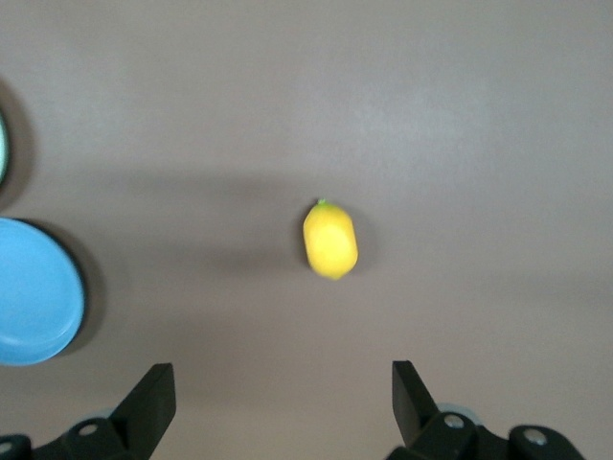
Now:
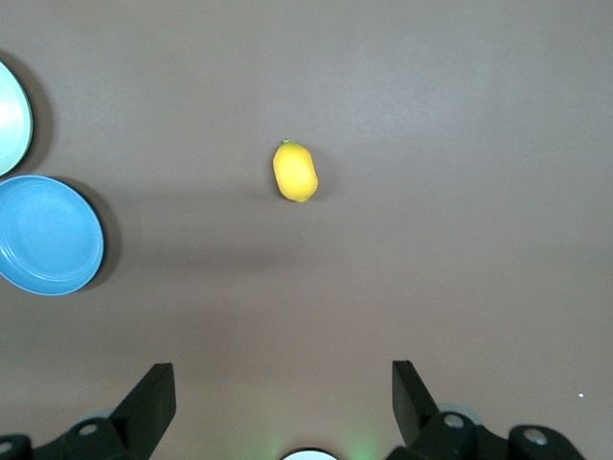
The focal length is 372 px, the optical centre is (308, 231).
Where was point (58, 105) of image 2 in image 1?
[41, 134]
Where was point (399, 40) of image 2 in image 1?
[473, 87]
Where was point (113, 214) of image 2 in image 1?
[98, 269]
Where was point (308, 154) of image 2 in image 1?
[349, 220]
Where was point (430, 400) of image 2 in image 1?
on the gripper
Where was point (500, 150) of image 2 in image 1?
[586, 230]
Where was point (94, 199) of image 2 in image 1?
[76, 250]
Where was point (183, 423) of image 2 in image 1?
out of view
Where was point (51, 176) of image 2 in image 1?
[25, 218]
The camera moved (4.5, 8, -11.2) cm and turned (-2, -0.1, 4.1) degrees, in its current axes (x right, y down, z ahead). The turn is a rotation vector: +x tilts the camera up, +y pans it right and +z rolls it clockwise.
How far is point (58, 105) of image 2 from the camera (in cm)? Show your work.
Same point in image 1: (41, 134)
Lens distortion: small
Corrected for the turn = (41, 134) rotated by (2, 0.1, -4.1) degrees = (33, 140)
Parallax in y = 140 − 105 = 35 px
Pixels from centre = 140 − 231 = -91 px
Depth = (focal length × move down − pixels from centre × move ahead) ÷ parallax = (372 × 8 − (-91) × (-11.2)) ÷ 35 = (2976 − 1019.2) ÷ 35 = 1956.8 ÷ 35 = 55.9 cm
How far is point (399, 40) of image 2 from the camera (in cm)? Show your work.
Same point in image 1: (473, 87)
Lens distortion: small
Corrected for the turn = (473, 87) rotated by (2, 0.1, -4.1) degrees = (465, 60)
Parallax in x = 465 − 399 = 66 px
Pixels from centre = 465 − 308 = 157 px
Depth = (focal length × move right − pixels from centre × move ahead) ÷ parallax = (372 × 4.5 − 157 × (-11.2)) ÷ 66 = (1674 − (-1758.4)) ÷ 66 = 3432.4 ÷ 66 = 52.0 cm
